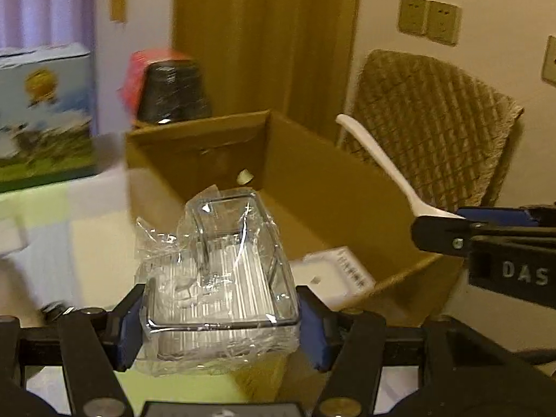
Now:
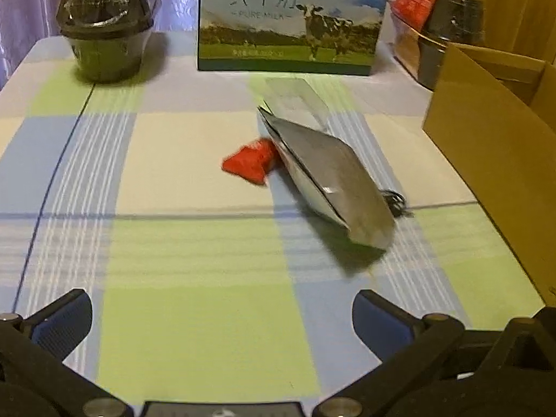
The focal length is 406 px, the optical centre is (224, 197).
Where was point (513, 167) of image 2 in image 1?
hidden
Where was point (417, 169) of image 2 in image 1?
[107, 269]
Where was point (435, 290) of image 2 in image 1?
hidden
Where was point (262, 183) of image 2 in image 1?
out of view
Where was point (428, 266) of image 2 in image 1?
hidden
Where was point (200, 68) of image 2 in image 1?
out of view
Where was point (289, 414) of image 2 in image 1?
on the gripper
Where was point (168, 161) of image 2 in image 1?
out of view
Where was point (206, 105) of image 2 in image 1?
out of view
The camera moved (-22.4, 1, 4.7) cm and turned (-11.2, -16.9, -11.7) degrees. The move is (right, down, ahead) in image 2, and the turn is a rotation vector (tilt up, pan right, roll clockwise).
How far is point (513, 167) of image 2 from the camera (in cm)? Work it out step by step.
In image 1: hidden, so can't triangulate
Depth by eye ≈ 32.9 cm
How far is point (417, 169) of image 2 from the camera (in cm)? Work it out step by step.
In image 1: (107, 269)
Lens distortion: too large to triangulate
Depth by eye ≈ 42.8 cm
